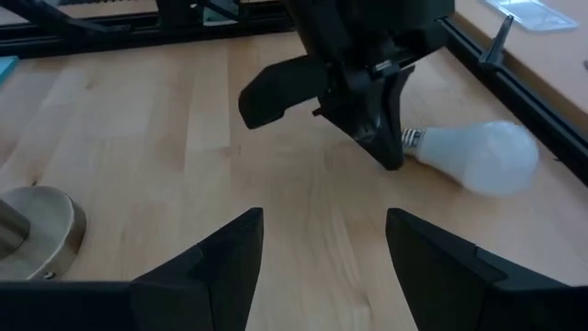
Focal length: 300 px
(1) i need the depth for the bulb
Measure in centimetres. Number only.
Solution: 22.2
(2) Not the length, the width: how wide is the bulb, in centimetres? Number only.
Solution: 5.3
